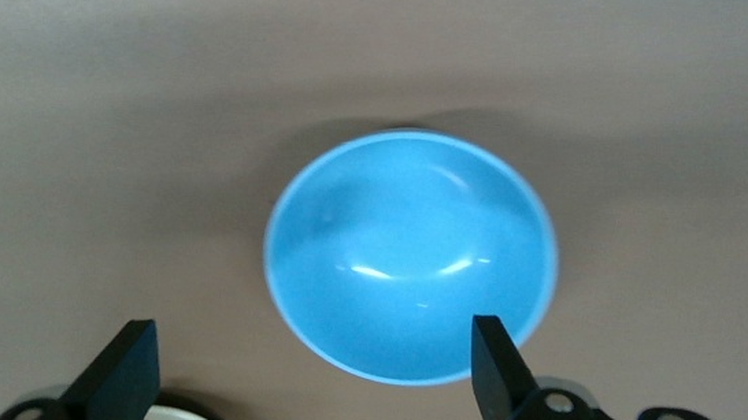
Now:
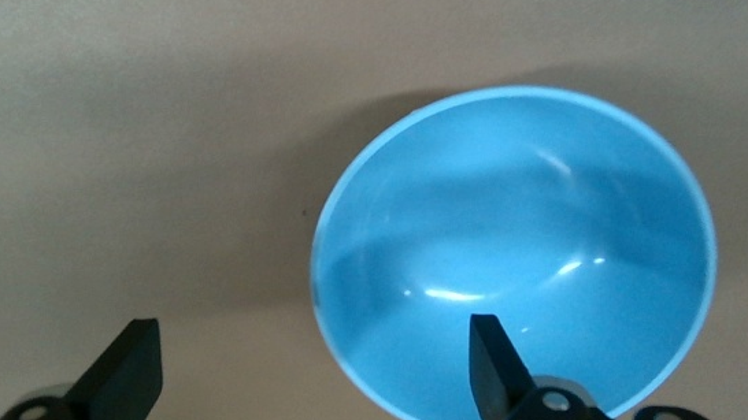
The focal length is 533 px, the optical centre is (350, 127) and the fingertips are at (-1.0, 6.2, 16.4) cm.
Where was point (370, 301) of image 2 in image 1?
[311, 270]
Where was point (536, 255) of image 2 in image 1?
[437, 249]
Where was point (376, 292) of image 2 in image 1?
[316, 264]
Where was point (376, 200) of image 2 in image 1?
[324, 194]
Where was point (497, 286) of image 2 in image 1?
[407, 270]
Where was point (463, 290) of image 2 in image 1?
[383, 270]
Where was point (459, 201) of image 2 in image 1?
[386, 203]
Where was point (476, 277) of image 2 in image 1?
[393, 261]
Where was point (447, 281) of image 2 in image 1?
[373, 261]
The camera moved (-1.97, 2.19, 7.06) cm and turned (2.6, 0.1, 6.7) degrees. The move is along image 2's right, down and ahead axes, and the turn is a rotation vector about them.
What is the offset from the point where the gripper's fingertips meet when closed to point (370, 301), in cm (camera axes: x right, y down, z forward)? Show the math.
In image 1: (311, 270)
Lens distortion: small
With the camera's turn undone = (311, 270) rotated by (-2.6, -0.1, -6.7) degrees = (328, 300)
Shift in x = 328 - 370 = -42 px
Pixels from centre = 328 - 350 = -22 px
Depth = (focal length * move right - pixels from centre * move ahead) / shift = (533 * (-1.97) - (-22) * 7.06) / (-42) = (-1050.01 - (-155.32)) / (-42) = -894.69 / (-42) = 21.3 cm
Right of the camera = (x - centre x) * depth / focal length = (370 - 350) * 21.3 / 533 = 0.8 cm
Down from the camera = (y - centre y) * depth / focal length = (301 - 127) * 21.3 / 533 = 7.0 cm
From the fingertips = (right, down, depth) - fingertips = (0.8, 7.0, 21.3) - (-1.0, 6.2, 16.4) = (1.8, 0.8, 4.9) cm
Between the fingers? no
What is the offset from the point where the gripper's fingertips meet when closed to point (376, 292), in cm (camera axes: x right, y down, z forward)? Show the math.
In image 1: (316, 264)
Lens distortion: small
With the camera's turn undone = (316, 264) rotated by (-2.6, -0.1, -6.7) degrees = (332, 293)
Shift in x = 332 - 376 = -44 px
Pixels from centre = 332 - 350 = -18 px
Depth = (focal length * move right - pixels from centre * move ahead) / shift = (533 * (-1.97) - (-18) * 7.06) / (-44) = (-1050.01 - (-127.08)) / (-44) = -922.93 / (-44) = 21.0 cm
Right of the camera = (x - centre x) * depth / focal length = (376 - 350) * 21.0 / 533 = 1.0 cm
Down from the camera = (y - centre y) * depth / focal length = (292 - 127) * 21.0 / 533 = 6.5 cm
From the fingertips = (right, down, depth) - fingertips = (1.0, 6.5, 21.0) - (-1.0, 6.2, 16.4) = (2.0, 0.3, 4.6) cm
Between the fingers? no
